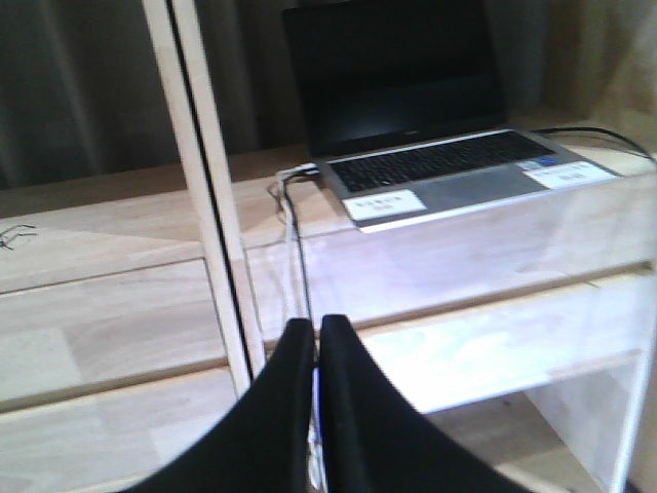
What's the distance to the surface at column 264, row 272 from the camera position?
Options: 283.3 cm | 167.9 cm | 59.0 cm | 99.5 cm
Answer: 59.0 cm
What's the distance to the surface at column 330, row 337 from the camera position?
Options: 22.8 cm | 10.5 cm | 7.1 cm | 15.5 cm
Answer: 10.5 cm
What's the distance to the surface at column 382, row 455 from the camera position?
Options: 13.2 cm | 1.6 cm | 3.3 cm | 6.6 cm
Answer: 6.6 cm
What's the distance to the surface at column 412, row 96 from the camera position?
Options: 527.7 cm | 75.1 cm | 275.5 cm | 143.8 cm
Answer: 75.1 cm
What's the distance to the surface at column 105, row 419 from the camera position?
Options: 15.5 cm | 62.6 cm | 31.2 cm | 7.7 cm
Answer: 62.6 cm
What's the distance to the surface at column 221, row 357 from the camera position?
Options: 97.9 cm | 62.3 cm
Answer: 62.3 cm
